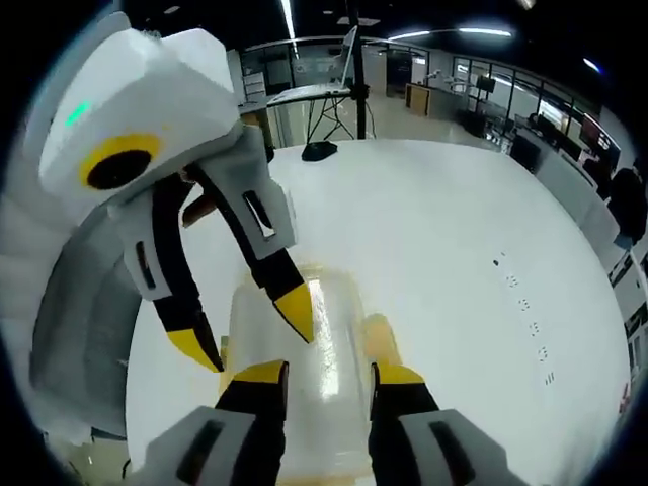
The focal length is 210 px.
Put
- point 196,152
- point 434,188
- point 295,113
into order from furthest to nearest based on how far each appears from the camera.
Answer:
1. point 295,113
2. point 434,188
3. point 196,152

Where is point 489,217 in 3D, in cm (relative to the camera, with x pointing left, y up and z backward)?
(-32.6, 8.2, -32.6)

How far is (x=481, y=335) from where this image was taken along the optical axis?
197mm

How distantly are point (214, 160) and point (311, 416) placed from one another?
222mm

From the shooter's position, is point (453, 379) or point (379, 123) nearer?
point (453, 379)

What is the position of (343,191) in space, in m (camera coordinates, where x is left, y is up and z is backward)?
(-0.035, 0.126, -0.389)

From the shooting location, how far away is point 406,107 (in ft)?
11.87

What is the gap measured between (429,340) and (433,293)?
2.53 inches

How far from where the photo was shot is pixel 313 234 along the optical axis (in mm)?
321

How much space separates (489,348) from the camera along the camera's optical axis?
7.24 inches

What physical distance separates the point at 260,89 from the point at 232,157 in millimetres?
4851

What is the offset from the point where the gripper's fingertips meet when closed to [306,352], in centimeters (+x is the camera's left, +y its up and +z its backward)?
(3.2, -4.6, -8.4)

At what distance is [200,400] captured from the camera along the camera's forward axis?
17.3cm

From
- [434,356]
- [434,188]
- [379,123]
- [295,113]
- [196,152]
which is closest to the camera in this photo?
[196,152]

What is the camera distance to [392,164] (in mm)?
457

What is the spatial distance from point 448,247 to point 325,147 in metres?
0.38

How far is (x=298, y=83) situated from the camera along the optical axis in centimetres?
388.4

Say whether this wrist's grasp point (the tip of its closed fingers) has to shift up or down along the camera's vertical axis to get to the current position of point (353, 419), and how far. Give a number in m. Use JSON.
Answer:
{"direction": "down", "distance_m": 0.102}

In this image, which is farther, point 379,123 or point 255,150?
point 379,123

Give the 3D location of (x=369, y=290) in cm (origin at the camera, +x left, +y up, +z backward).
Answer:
(-5.3, -3.9, -25.6)

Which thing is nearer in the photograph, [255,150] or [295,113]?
[255,150]

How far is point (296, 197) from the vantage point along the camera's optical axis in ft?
1.27

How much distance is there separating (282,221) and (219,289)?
21.8cm

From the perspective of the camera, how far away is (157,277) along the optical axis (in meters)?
0.09

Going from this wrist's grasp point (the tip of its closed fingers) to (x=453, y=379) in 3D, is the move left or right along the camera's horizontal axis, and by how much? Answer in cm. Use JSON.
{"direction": "right", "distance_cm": 12.7}

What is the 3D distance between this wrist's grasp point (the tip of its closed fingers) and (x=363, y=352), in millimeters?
96
